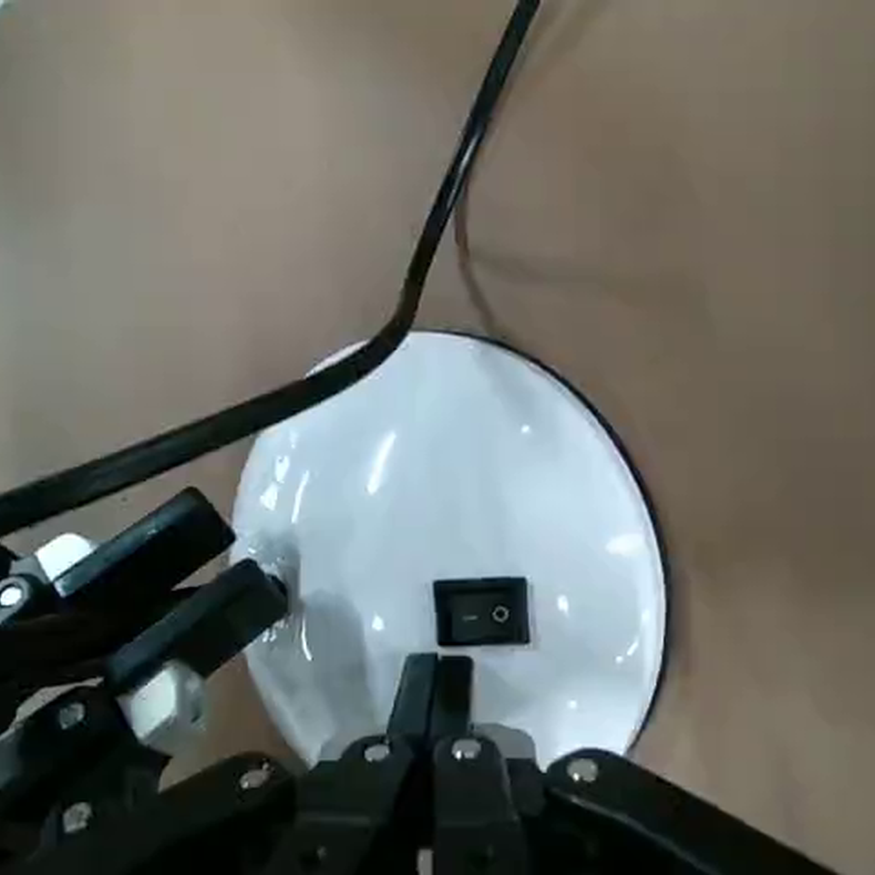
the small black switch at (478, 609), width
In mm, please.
The width across the small black switch at (478, 609) works out to 17 mm.
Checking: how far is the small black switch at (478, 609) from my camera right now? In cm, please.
The camera sees the small black switch at (478, 609) at a depth of 17.8 cm.
